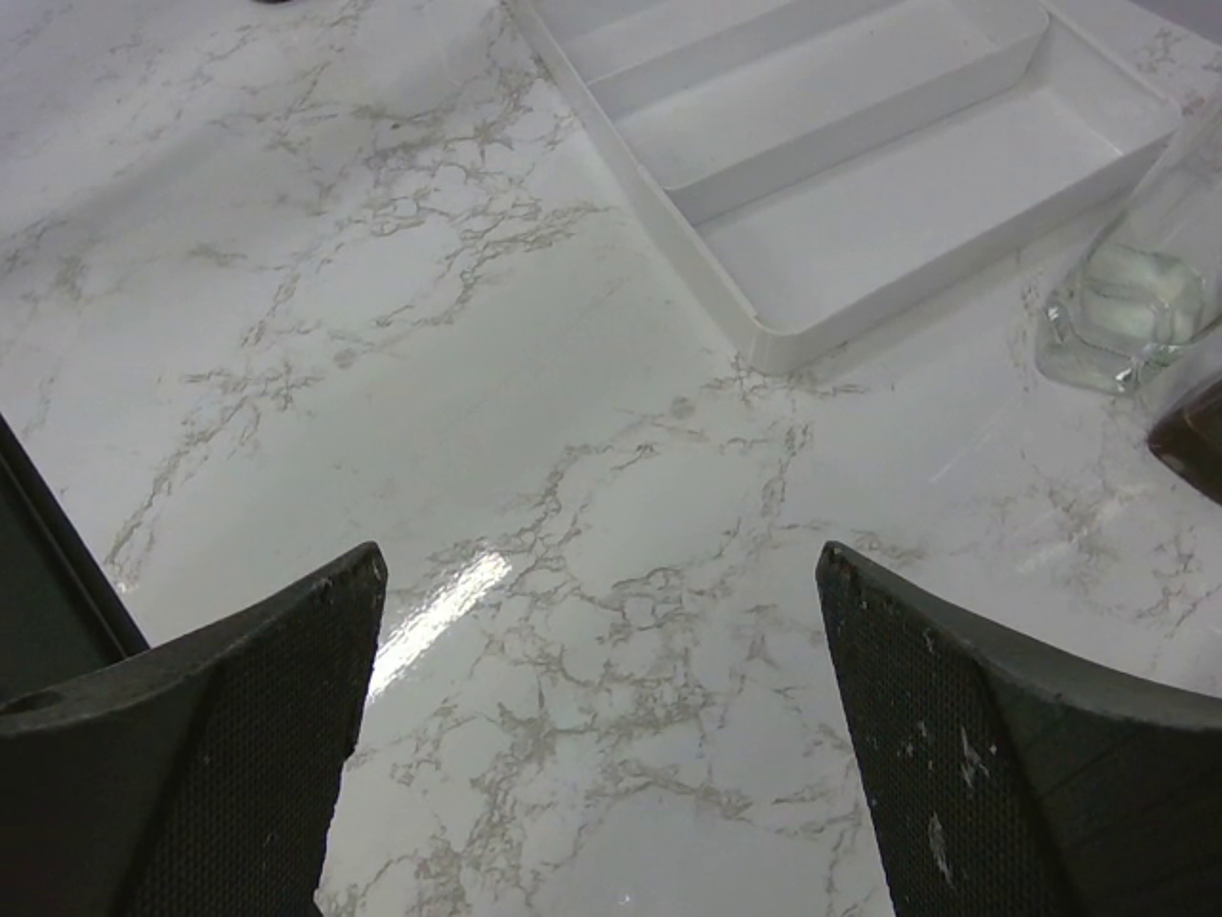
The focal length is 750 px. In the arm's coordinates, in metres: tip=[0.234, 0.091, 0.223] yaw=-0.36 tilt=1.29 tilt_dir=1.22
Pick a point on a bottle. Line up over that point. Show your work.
Bottle: pixel (1138, 300)
Going straight down, the gripper lands at: (632, 696)
Gap right in the image: about 0.238 m
Gap up in the image: about 0.160 m
Image right, in the arm's axes = (cos(yaw), sin(yaw)) = (cos(-0.36), sin(-0.36)) = (0.936, -0.352)
Image up, in the arm's axes = (-sin(yaw), cos(yaw)) = (0.352, 0.936)
Move = gap right * image right + gap up * image up = 0.238 * (0.936, -0.352) + 0.160 * (0.352, 0.936) = (0.279, 0.066) m
Target = tip + move = (0.234, 0.091) + (0.279, 0.066) = (0.513, 0.157) m
Length of the move = sqrt(0.279^2 + 0.066^2) = 0.287 m
Lined up before the move (within 0.02 m)? 0.287 >= 0.02, so no
